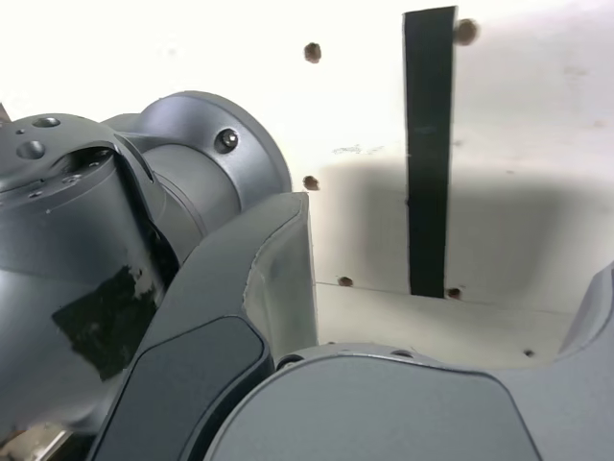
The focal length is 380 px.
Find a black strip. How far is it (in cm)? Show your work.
Location: (427, 155)
Edge pixels: (407, 151), (449, 152)
Size in the image = sqrt((449 - 407)^2 + (152 - 151)^2) = 42 px
True size ≈ 1.9 cm
Distance from the camera = focal length * true size / size in the image = 380 * 1.9 / 42 = 17.2 cm
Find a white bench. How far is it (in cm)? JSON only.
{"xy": [360, 107], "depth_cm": 17.6}
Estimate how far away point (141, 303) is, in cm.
14.6
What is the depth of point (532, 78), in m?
0.146
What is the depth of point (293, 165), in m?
0.207
